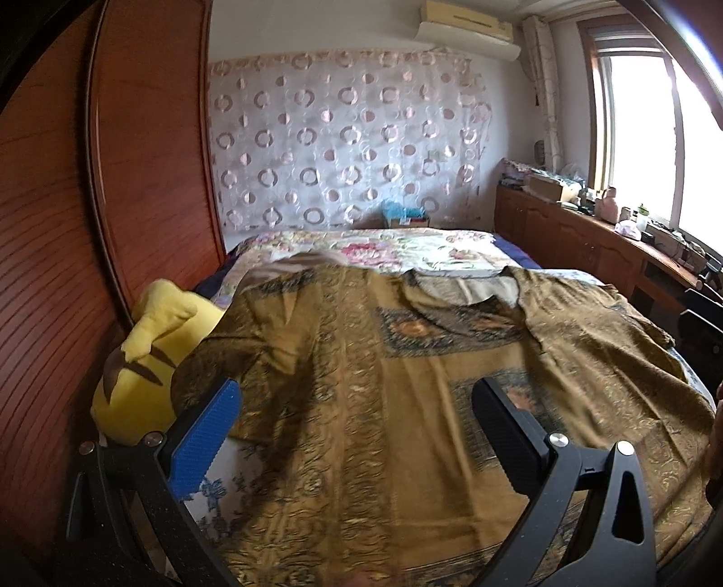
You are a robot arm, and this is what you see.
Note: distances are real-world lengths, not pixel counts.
The vector from pixel column 436, row 201 to pixel column 484, row 516 has a length of 85.7 in.
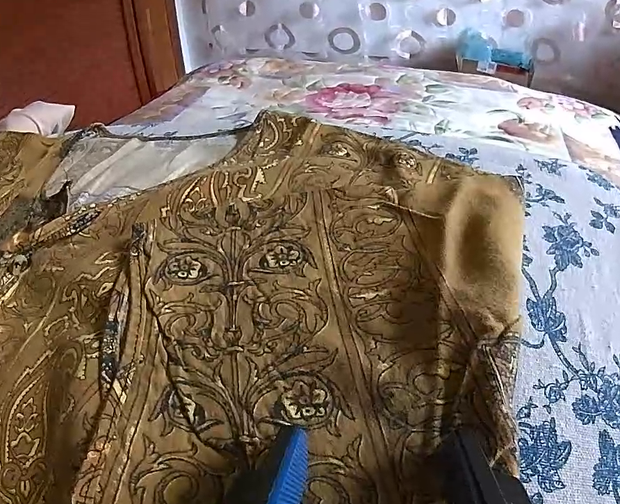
The vector from pixel column 129, row 418 to pixel column 226, row 76 has a length of 49.7 in.
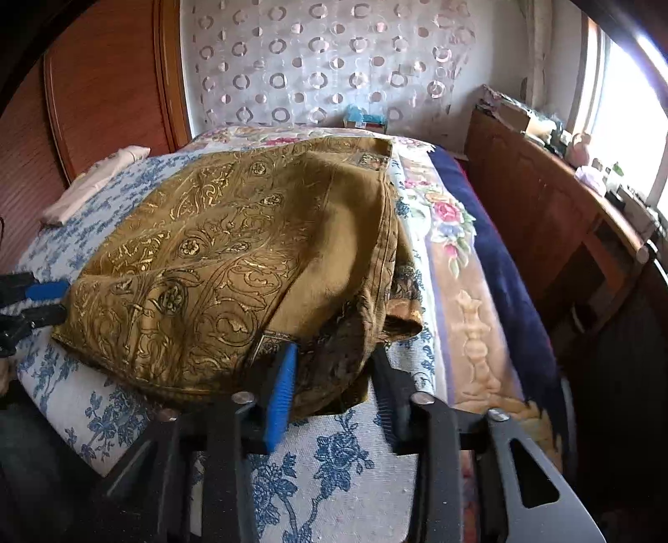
The vector from pixel column 227, row 111 to pixel column 330, row 93 has a length of 34.1 in.
